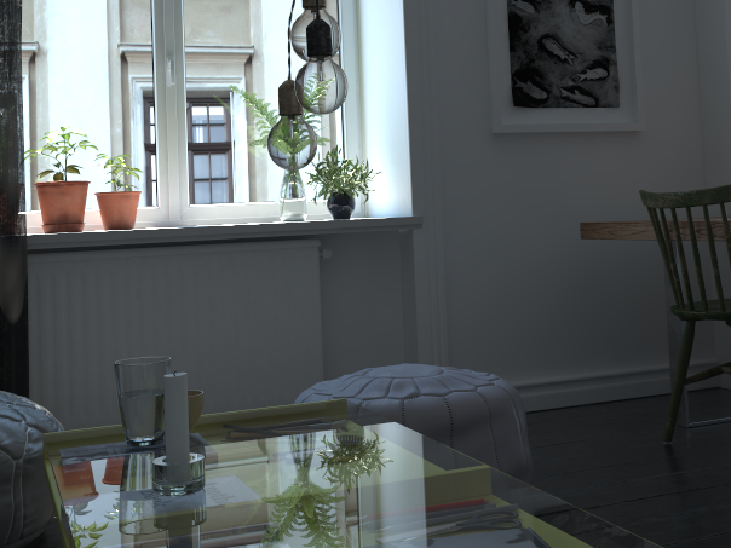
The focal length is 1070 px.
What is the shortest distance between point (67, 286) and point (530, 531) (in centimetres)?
521

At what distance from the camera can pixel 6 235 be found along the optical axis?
3.36m

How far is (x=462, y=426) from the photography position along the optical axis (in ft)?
8.25

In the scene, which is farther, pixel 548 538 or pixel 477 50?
pixel 548 538

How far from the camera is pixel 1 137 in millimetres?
3353

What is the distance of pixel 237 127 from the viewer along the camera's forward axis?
167 inches

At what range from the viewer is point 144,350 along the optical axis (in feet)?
12.1

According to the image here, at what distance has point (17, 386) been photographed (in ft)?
11.1

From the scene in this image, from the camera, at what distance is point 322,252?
3.91 m

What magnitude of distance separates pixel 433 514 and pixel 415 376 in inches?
223

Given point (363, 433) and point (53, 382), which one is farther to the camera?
point (363, 433)

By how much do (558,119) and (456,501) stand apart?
4.36 meters

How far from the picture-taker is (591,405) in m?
4.20

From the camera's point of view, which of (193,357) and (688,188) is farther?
(688,188)

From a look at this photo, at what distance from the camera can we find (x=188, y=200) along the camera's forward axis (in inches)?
164

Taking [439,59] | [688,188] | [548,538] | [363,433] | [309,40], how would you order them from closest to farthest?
[309,40]
[439,59]
[688,188]
[363,433]
[548,538]

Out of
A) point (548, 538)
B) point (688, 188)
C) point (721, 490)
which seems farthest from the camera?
point (548, 538)

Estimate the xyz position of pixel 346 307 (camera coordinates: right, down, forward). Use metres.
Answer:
(-0.07, 0.12, 4.02)

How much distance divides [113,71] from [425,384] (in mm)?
2098

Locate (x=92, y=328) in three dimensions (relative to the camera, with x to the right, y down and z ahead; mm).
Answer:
(-898, 173, 3637)

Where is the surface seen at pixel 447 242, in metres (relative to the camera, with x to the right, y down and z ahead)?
(0.31, -0.12, 4.02)

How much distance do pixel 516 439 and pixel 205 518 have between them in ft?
21.0

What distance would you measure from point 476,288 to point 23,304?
1617 mm
